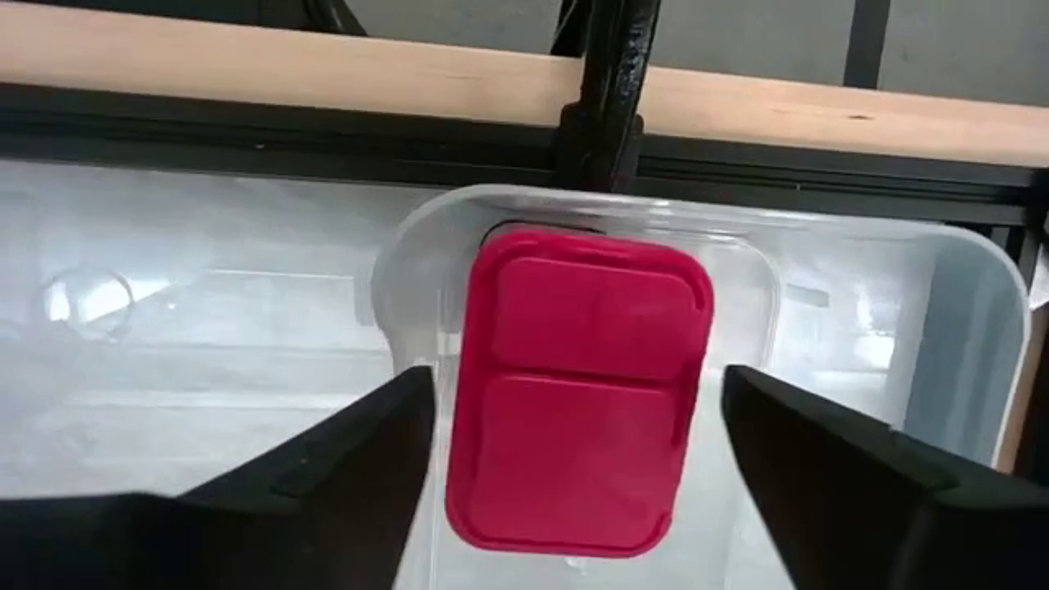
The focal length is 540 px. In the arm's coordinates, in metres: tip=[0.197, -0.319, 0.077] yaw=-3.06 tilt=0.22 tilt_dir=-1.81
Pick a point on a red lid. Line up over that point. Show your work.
Red lid: at (587, 304)
Going straight down, the gripper lands at: (586, 388)
Error right in the image ≈ -0.001 m
Error up in the image ≈ 0.018 m
Image right, in the arm's axes = (cos(yaw), sin(yaw)) = (cos(-3.06), sin(-3.06)) = (-0.997, -0.082)
Image up, in the arm's axes = (-sin(yaw), cos(yaw)) = (0.082, -0.997)
Move = error right × image right + error up × image up = -0.001 × (-0.997, -0.082) + 0.018 × (0.082, -0.997) = (0.002, -0.018) m
Target = tip + move = (0.197, -0.319) + (0.002, -0.018) = (0.199, -0.337) m
Distance to move = √(0.002² + (-0.018)²) = 0.018 m
Lined up before moving (within 0.02 m)? 0.018 < 0.02, so yes
